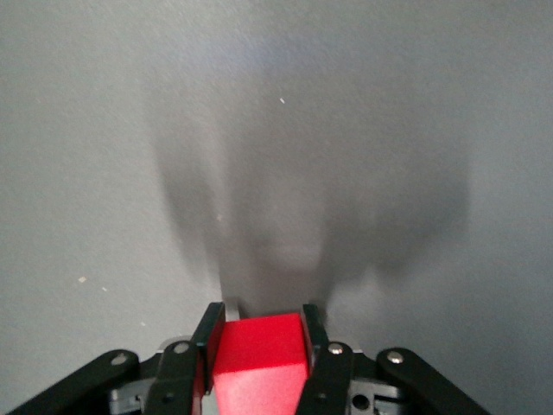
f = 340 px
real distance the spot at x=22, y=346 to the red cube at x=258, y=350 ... 14.2 centimetres
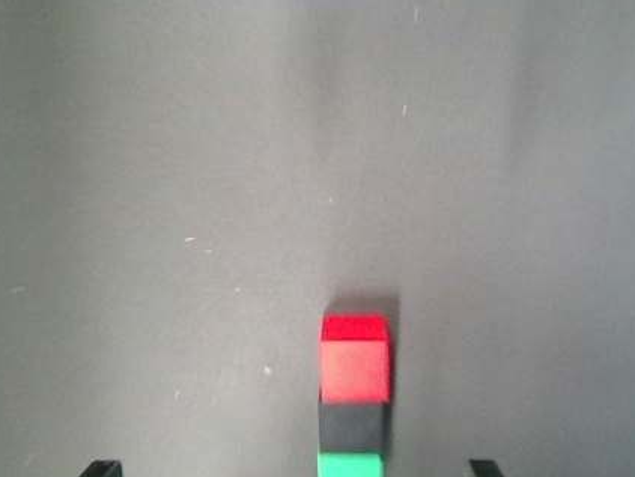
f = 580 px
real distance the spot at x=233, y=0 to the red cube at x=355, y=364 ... 18.8 centimetres
